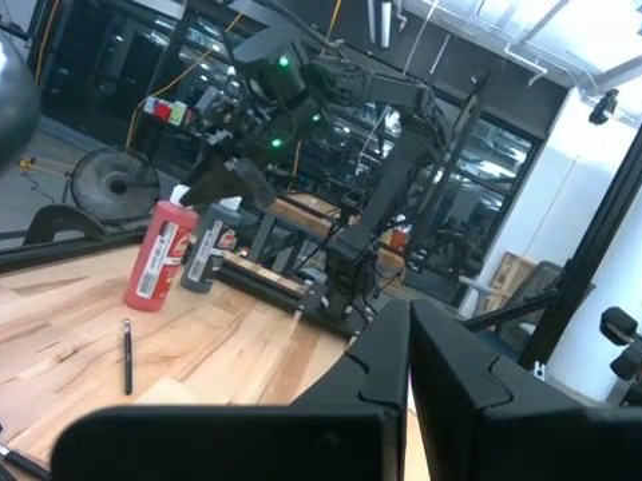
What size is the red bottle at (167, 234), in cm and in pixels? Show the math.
Actual size ≈ 16.8 cm
Edges: (141, 310), (185, 187)
Size in pixels = √((185 − 141)² + (310 − 187)²) = 131 px
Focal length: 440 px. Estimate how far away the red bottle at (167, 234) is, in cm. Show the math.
Depth = focal length × actual size / size in pixels = 440 × 16.8 / 131 = 56.4 cm
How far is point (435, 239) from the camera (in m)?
2.766
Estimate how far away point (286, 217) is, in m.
2.042
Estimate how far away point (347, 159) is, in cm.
392.5
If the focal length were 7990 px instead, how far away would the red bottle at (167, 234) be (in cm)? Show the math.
Depth = focal length × actual size / size in pixels = 7990 × 16.8 / 131 = 1024.7 cm
